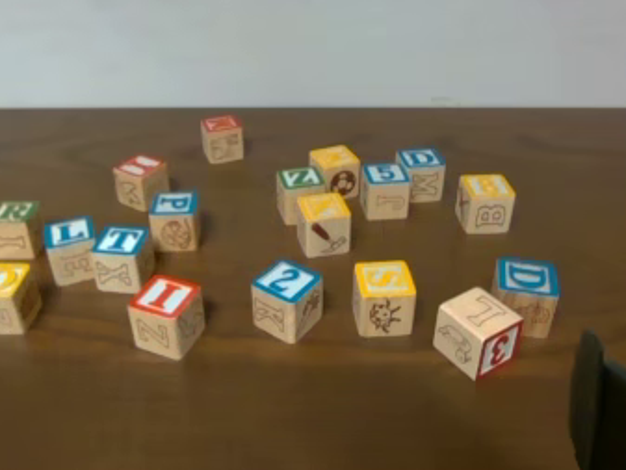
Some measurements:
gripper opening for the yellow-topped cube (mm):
33
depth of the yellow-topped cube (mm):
322
